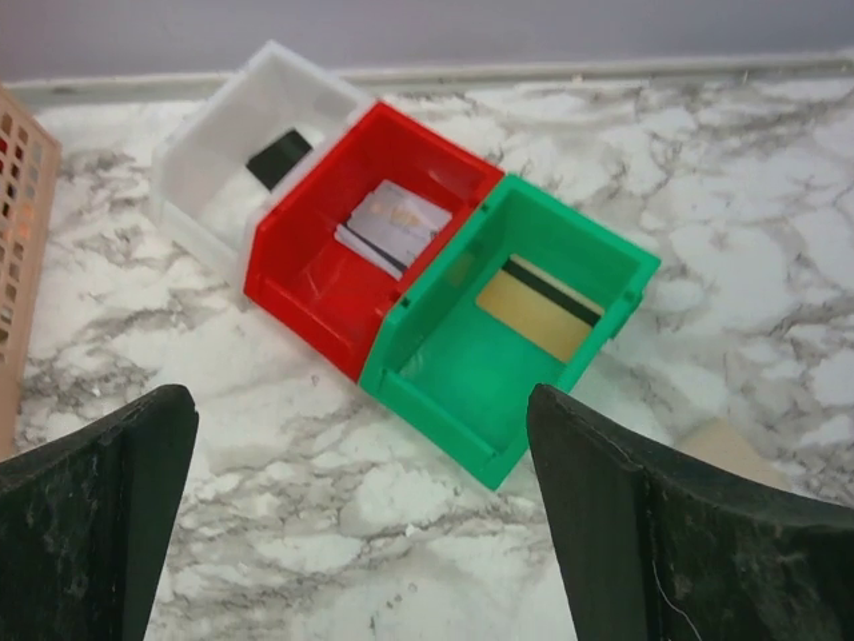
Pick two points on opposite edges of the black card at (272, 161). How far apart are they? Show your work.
True size ~ 5.9 cm
Endpoints: (256, 178), (299, 135)
Apparent size = sqrt((299 - 256)**2 + (178 - 135)**2) = 61 px
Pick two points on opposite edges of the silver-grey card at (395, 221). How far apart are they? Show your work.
True size ~ 7.1 cm
Endpoints: (364, 257), (418, 195)
Apparent size = sqrt((418 - 364)**2 + (257 - 195)**2) = 82 px
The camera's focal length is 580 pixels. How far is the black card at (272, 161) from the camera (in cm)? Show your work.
Depth = focal length * true size / apparent size = 580 * 5.9 / 61 = 56.1 cm
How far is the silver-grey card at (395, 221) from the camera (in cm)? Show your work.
Depth = focal length * true size / apparent size = 580 * 7.1 / 82 = 50.2 cm
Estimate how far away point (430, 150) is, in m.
0.437
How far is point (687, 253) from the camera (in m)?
0.453
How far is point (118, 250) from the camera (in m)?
0.524
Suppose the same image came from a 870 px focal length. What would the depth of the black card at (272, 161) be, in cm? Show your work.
Depth = focal length * true size / apparent size = 870 * 5.9 / 61 = 84.1 cm
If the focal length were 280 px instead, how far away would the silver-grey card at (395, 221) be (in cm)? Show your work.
Depth = focal length * true size / apparent size = 280 * 7.1 / 82 = 24.2 cm
